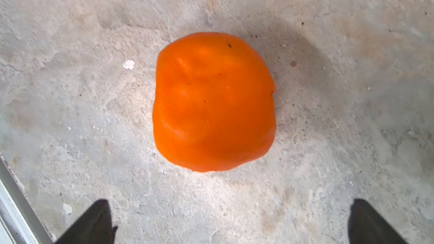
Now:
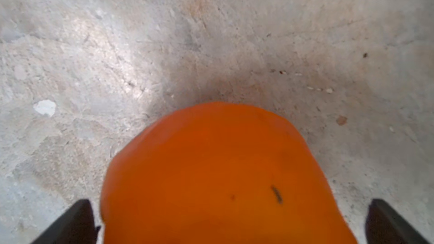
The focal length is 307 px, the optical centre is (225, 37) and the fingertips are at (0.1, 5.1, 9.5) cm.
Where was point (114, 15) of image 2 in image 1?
[168, 11]
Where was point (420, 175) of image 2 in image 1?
[347, 98]
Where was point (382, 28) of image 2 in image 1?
[310, 7]
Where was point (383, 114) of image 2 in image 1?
[318, 58]
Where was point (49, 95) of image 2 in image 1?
[131, 57]
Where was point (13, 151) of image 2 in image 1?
[108, 92]
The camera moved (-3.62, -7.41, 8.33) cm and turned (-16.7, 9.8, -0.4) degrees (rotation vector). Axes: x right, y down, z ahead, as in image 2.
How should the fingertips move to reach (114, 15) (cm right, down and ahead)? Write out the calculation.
Same point in image 1: (168, 11)
Lens distortion: small
With the camera's turn undone = (168, 11) rotated by (16.7, -9.8, 0.4) degrees = (105, -89)
Disparity in y = -89 - 15 = -104 px
Pixels from centre = -89 - 37 = -126 px
Depth = (focal length * move down - pixels from centre * move ahead) / disparity = (307 * (-7.41) - (-126) * 8.33) / (-104) = (-2274.87 - (-1049.58)) / (-104) = -1225.29 / (-104) = 11.8 cm
Right of the camera = (x - centre x) * depth / focal length = (114 - 225) * 11.8 / 307 = -4.3 cm
Down from the camera = (y - centre y) * depth / focal length = (15 - 37) * 11.8 / 307 = -0.8 cm
Offset = (right, down, depth) - fingertips = (-4.3, -0.8, 11.8) - (0.1, 5.1, 9.5) = (-4.4, -5.9, 2.3) cm
Would the fingertips close on that exact spot? no
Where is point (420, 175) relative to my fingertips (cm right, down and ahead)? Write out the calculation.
Same point in image 1: (347, 98)
Lens distortion: small
With the camera's turn undone = (347, 98) rotated by (16.7, -9.8, 0.4) degrees = (288, 7)
Disparity in y = 7 - 175 = -168 px
Pixels from centre = 7 - 37 = -30 px
Depth = (focal length * move down - pixels from centre * move ahead) / disparity = (307 * (-7.41) - (-30) * 8.33) / (-168) = (-2274.87 - (-249.9)) / (-168) = -2024.97 / (-168) = 12.1 cm
Right of the camera: about 7.7 cm
Down from the camera: about 5.0 cm
Offset = (right, down, depth) - fingertips = (7.7, 5.0, 12.1) - (0.1, 5.1, 9.5) = (7.6, -0.1, 2.6) cm
Would the fingertips close on that exact spot? no
